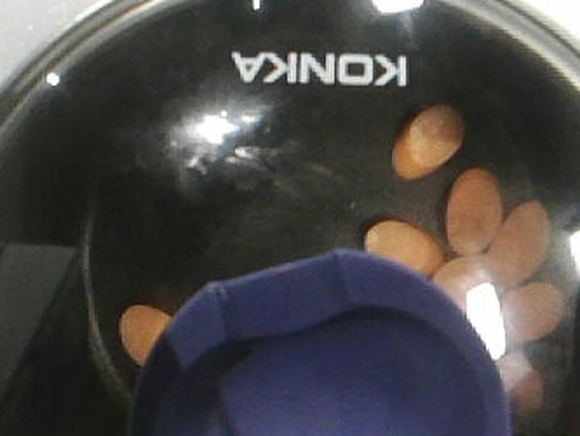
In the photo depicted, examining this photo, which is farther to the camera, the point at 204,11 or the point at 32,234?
the point at 32,234

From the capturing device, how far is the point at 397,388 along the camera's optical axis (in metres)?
0.142

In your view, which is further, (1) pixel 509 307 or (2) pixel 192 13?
(1) pixel 509 307

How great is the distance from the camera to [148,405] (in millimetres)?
141

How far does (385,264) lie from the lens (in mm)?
138

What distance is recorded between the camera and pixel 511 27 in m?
0.176

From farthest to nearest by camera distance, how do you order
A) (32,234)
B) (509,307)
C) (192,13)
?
(509,307), (32,234), (192,13)

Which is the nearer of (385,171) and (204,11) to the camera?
(204,11)

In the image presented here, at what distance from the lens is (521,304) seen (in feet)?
0.865

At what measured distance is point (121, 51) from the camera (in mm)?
181

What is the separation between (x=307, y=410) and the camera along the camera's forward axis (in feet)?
0.471

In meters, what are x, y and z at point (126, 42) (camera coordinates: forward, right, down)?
(0.179, -0.035, -0.037)

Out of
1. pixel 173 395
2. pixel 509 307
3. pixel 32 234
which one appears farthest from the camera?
pixel 509 307

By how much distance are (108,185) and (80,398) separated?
61mm

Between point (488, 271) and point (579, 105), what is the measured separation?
9.2cm

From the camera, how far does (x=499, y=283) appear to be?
0.864 ft

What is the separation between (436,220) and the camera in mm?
264

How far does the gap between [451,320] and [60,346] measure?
65 millimetres

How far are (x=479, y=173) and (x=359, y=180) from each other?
3.7cm

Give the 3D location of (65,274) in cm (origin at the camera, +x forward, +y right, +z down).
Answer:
(10.1, -2.6, 0.6)

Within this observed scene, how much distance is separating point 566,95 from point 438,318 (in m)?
0.069

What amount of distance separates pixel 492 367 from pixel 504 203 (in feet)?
0.428

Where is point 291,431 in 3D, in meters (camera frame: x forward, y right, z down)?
(0.144, 0.000, 0.034)
